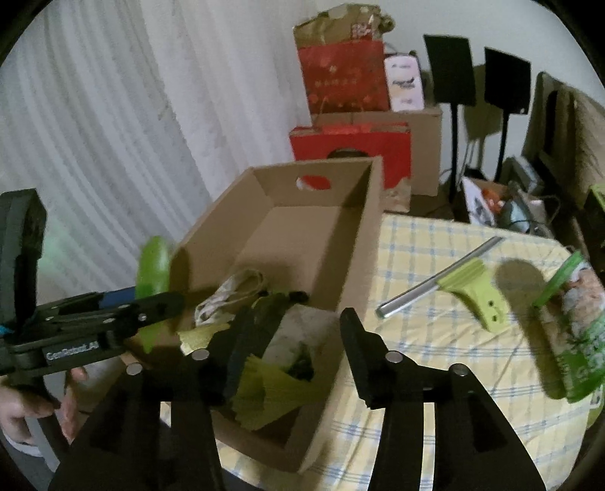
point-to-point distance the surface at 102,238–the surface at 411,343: 470 millimeters.
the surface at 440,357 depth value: 190 millimeters.
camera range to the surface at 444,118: 709 millimeters.
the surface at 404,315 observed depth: 237 millimeters.
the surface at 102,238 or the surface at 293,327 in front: The surface at 293,327.
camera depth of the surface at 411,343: 212 millimeters.
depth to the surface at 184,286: 283 millimeters.
